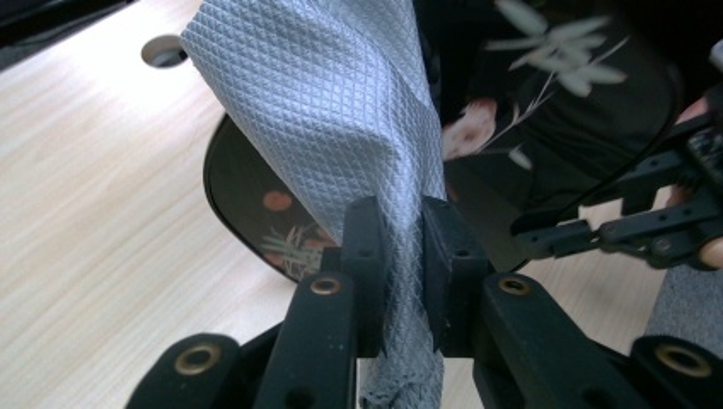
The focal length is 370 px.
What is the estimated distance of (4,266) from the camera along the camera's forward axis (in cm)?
27.8

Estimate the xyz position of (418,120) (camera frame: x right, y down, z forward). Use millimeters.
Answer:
(15, -23, 99)

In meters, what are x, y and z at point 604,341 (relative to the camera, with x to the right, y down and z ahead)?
(0.194, 0.109, 0.293)

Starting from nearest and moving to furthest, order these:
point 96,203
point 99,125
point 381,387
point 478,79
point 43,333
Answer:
point 381,387, point 478,79, point 43,333, point 96,203, point 99,125

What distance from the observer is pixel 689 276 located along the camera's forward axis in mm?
1043

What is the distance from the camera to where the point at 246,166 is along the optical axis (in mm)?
178

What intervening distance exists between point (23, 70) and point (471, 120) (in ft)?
1.428

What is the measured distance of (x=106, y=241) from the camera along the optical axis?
11.53 inches

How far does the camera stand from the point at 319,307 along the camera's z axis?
0.063m

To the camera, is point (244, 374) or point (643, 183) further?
point (643, 183)

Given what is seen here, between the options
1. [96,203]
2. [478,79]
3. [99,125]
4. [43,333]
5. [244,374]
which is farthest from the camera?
[99,125]

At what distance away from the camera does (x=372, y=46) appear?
92 millimetres

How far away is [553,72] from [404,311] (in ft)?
0.349

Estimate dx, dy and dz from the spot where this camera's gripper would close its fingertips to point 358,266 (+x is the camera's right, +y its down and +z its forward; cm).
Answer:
(-1.0, 0.5, -3.9)

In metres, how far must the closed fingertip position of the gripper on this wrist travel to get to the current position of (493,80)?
0.076

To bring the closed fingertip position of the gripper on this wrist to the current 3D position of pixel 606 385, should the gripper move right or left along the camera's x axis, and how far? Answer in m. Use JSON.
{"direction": "right", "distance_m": 0.021}

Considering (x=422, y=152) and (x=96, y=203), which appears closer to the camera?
(x=422, y=152)

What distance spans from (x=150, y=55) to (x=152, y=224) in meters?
0.197

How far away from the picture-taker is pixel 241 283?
0.945 feet

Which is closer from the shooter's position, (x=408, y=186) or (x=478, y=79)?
(x=408, y=186)

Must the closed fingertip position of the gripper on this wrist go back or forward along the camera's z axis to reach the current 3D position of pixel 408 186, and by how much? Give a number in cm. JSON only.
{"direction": "back", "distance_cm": 2.2}

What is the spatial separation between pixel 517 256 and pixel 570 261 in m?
0.128

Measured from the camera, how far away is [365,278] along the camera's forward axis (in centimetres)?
7.5

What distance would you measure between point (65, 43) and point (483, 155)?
43.7 centimetres

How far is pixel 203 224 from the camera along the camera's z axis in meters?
0.307

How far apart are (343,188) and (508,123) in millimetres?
95

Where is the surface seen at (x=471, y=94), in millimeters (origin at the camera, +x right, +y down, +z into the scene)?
(44, -45, 149)
